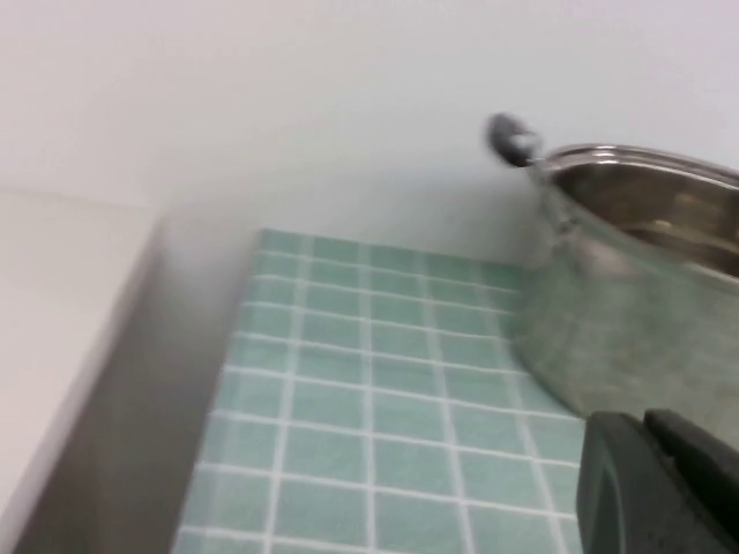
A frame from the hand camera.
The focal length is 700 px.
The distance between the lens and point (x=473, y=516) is 34 cm.
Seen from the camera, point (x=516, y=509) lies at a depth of 35 cm.
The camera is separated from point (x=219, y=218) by 55 cm.
